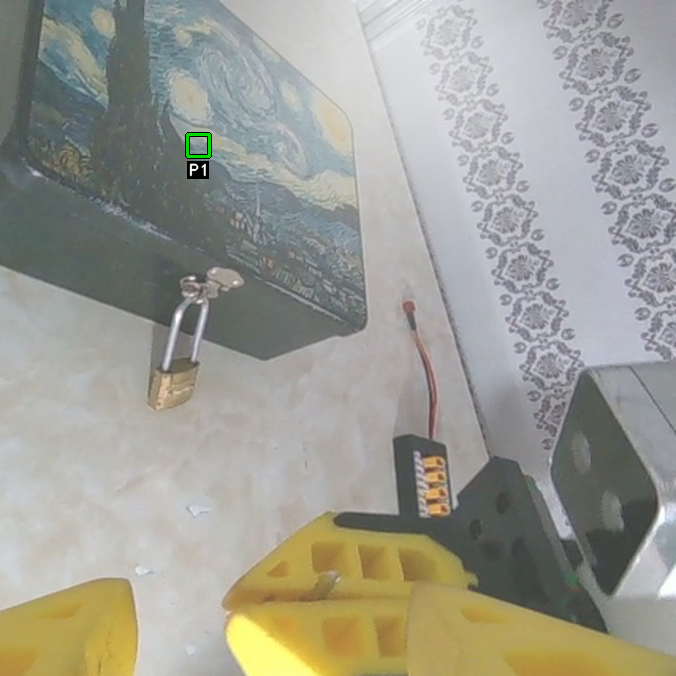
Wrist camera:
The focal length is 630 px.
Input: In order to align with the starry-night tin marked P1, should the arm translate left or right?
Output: Left
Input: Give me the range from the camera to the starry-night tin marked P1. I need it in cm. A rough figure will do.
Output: 32 centimetres
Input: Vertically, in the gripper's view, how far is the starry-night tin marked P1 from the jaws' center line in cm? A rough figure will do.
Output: 4 centimetres up
